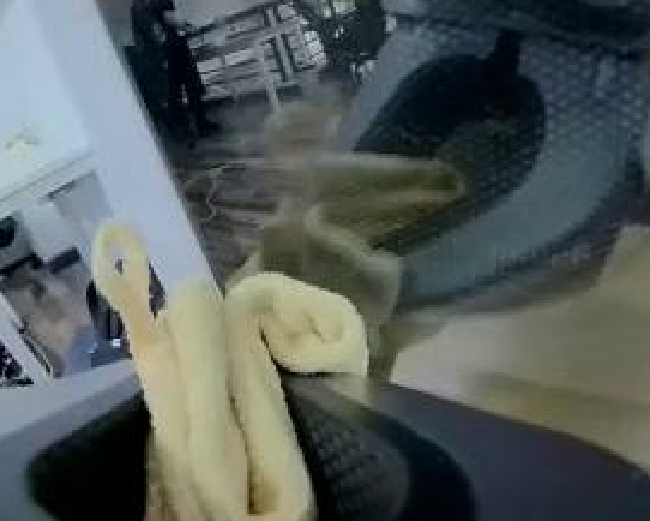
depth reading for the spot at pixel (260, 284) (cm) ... 9.2
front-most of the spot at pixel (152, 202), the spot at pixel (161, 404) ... spot at pixel (161, 404)
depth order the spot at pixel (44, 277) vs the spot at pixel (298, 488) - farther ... spot at pixel (44, 277)
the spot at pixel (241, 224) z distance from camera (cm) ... 10.4
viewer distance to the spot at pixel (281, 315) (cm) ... 9.3
